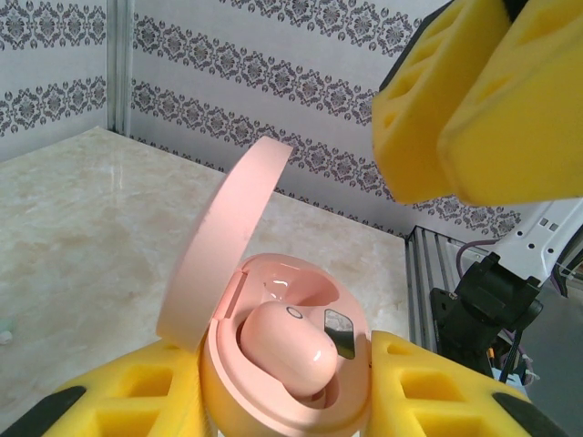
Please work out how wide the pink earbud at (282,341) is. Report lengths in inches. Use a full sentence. Measured across, the pink earbud at (282,341) comes to 0.5 inches.
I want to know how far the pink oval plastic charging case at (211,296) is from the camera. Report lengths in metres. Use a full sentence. From the lens, the pink oval plastic charging case at (211,296) is about 0.068 metres away.
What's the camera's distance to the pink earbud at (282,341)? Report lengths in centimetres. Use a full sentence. The z-distance from the camera to the pink earbud at (282,341) is 7.1 centimetres.
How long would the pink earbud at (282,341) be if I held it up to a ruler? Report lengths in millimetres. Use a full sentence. At full length, the pink earbud at (282,341) measures close to 21 millimetres.
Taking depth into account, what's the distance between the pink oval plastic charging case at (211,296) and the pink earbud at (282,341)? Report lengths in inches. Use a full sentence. Measured point to point, the pink oval plastic charging case at (211,296) and the pink earbud at (282,341) are 0.7 inches apart.
